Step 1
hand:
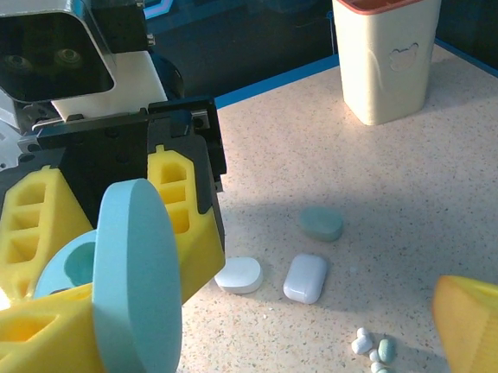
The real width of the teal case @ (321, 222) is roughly 6 centimeters.
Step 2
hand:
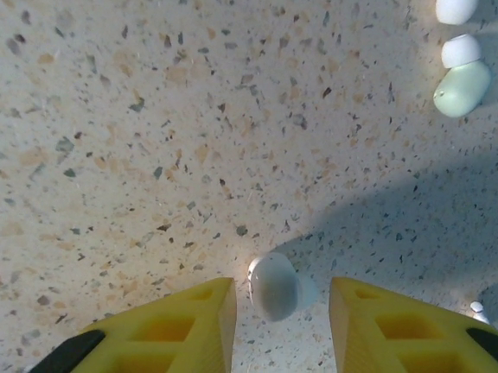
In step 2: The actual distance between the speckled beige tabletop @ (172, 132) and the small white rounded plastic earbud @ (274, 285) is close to 5 centimeters.
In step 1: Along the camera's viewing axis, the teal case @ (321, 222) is 44 centimeters out.
